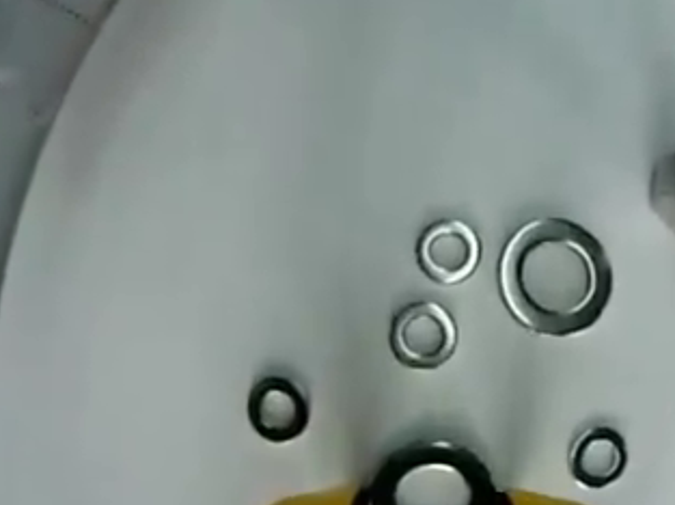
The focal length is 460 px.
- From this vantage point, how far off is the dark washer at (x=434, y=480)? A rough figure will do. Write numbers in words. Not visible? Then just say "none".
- one hundred twelve millimetres
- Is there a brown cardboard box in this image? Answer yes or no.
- no
